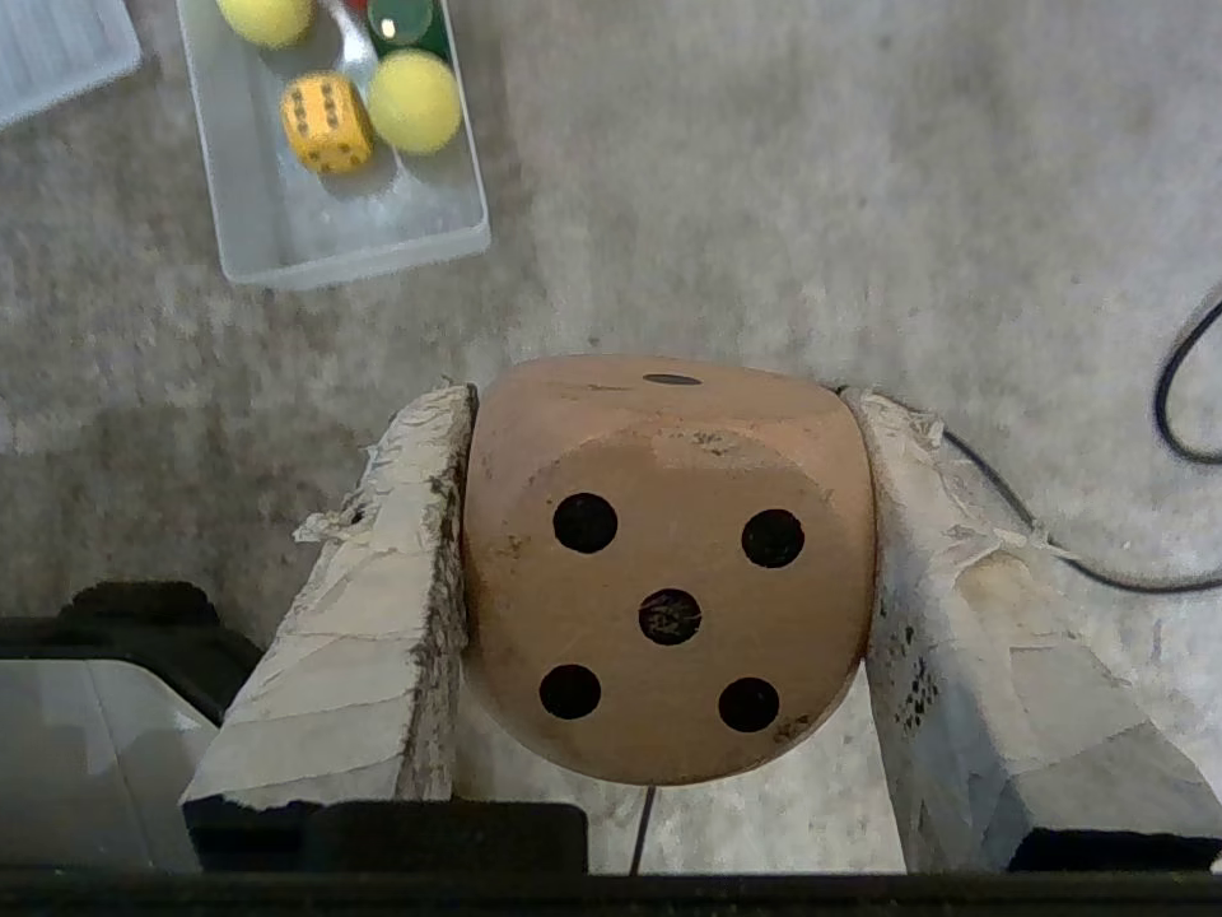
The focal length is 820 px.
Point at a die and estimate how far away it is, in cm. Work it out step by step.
Location: (323, 119)
Endpoints: (286, 137), (364, 111)
Span in pixels = √((364 - 286)² + (137 - 111)²) = 82 px
Real span ≈ 5.5 cm
Distance = focal length · real span / span in pixels = 820 · 5.5 / 82 = 55.0 cm
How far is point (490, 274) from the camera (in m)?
0.600
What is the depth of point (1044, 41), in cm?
57.8
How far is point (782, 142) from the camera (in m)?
0.587
